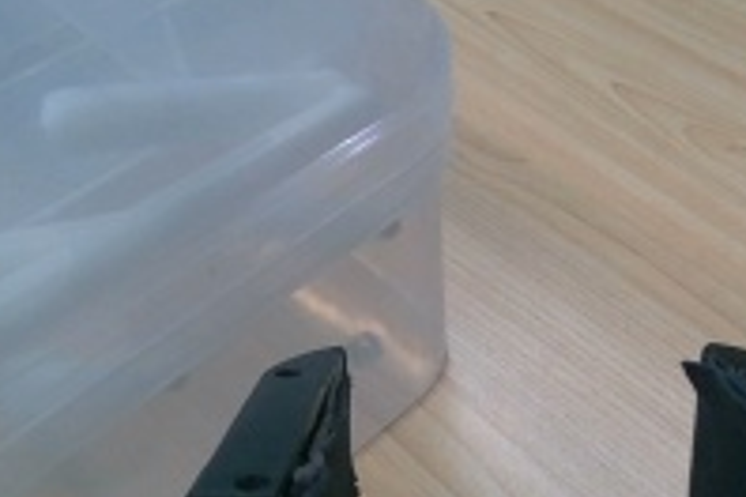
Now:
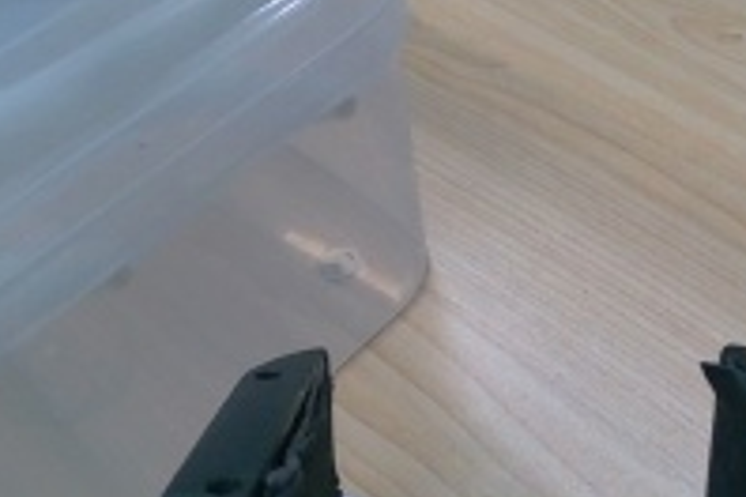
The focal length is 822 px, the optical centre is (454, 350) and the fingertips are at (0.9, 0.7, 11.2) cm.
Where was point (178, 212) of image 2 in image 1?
[239, 324]
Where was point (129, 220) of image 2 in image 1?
[197, 333]
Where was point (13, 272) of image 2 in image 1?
[91, 383]
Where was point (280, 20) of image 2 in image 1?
[346, 159]
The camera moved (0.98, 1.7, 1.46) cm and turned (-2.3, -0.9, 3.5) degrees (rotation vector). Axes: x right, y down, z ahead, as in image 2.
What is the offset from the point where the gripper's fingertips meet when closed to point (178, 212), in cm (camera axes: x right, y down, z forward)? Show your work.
In image 1: (239, 324)
Lens distortion: small
Corrected for the turn = (239, 324) rotated by (2.3, 0.9, -3.5) degrees = (250, 304)
Disparity in y = 304 - 212 = 92 px
Pixels from centre = 304 - 350 = -46 px
Depth = (focal length * move down - pixels from centre * move ahead) / disparity = (822 * 1.7 - (-46) * 1.46) / 92 = (1397.4 - (-67.16)) / 92 = 1464.56 / 92 = 15.9 cm
Right of the camera = (x - centre x) * depth / focal length = (178 - 454) * 15.9 / 822 = -5.3 cm
Down from the camera = (y - centre y) * depth / focal length = (212 - 350) * 15.9 / 822 = -2.7 cm
Offset = (right, down, depth) - fingertips = (-5.3, -2.7, 15.9) - (0.9, 0.7, 11.2) = (-6.2, -3.4, 4.7) cm
Would closing now pinch that exact spot? no
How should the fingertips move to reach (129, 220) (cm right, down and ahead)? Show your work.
In image 1: (197, 333)
Lens distortion: small
Corrected for the turn = (197, 333) rotated by (2.3, 0.9, -3.5) degrees = (209, 315)
Disparity in y = 315 - 220 = 95 px
Pixels from centre = 315 - 350 = -35 px
Depth = (focal length * move down - pixels from centre * move ahead) / disparity = (822 * 1.7 - (-35) * 1.46) / 95 = (1397.4 - (-51.1)) / 95 = 1448.5 / 95 = 15.2 cm
Right of the camera = (x - centre x) * depth / focal length = (129 - 454) * 15.2 / 822 = -6.0 cm
Down from the camera = (y - centre y) * depth / focal length = (220 - 350) * 15.2 / 822 = -2.4 cm
Offset = (right, down, depth) - fingertips = (-6.0, -2.4, 15.2) - (0.9, 0.7, 11.2) = (-6.9, -3.1, 4.0) cm
Would closing now pinch that exact spot? no
